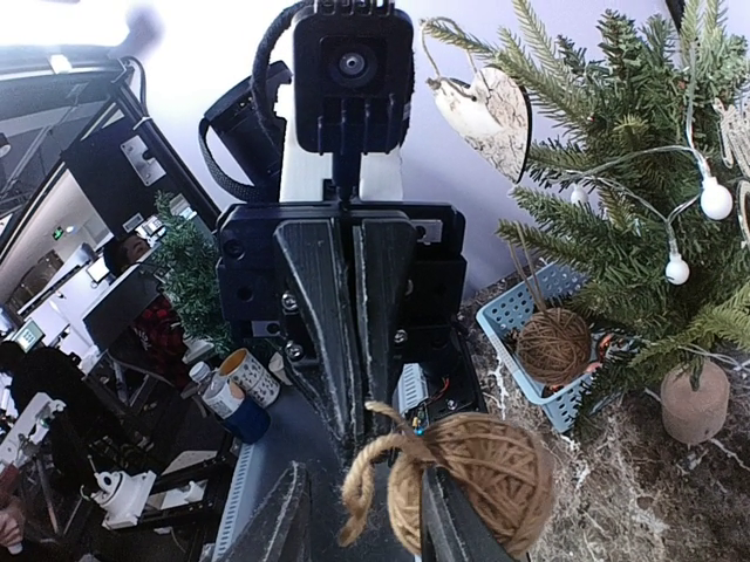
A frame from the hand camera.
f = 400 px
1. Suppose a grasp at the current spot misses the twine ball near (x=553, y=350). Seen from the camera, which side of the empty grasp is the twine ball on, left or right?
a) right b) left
a)
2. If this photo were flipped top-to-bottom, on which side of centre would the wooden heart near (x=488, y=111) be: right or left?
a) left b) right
b)
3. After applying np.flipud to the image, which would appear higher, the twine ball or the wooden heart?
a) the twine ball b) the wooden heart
a)
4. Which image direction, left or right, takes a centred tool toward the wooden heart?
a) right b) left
a)
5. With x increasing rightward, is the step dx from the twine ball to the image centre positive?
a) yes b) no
b)
